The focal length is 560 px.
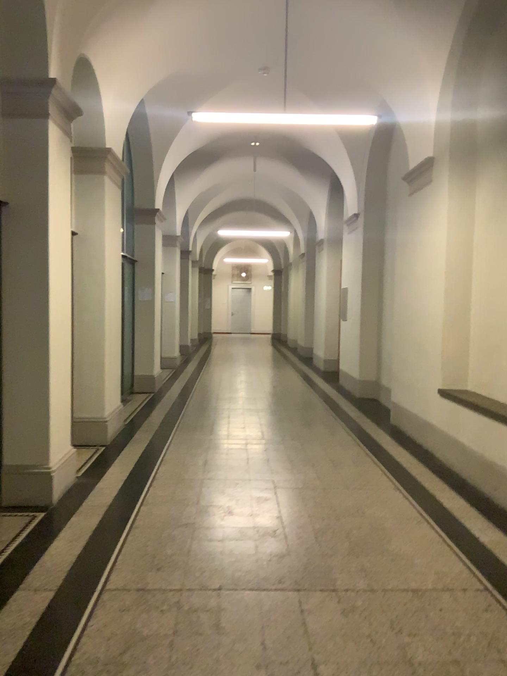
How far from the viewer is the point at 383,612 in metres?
2.70

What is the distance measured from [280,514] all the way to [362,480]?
3.40ft

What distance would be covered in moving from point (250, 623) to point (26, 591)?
1145mm

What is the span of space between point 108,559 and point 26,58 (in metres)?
3.40

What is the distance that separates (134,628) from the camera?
253 centimetres

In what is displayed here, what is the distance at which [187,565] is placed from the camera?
3131 millimetres

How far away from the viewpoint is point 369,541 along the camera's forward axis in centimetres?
349

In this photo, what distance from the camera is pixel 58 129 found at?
4117mm

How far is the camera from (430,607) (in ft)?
9.02

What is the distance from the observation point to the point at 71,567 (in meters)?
3.07

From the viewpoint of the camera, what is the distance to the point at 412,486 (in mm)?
4504

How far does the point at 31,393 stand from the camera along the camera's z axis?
4.12m

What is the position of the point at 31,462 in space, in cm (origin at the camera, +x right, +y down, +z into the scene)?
(-163, 97, 415)

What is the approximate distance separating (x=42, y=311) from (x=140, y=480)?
5.08 ft

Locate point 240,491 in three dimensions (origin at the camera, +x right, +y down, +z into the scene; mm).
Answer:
(-93, 1235, 4316)

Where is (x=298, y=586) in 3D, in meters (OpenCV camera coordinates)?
(0.24, 1.33, 2.93)

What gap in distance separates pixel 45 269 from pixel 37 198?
0.51m
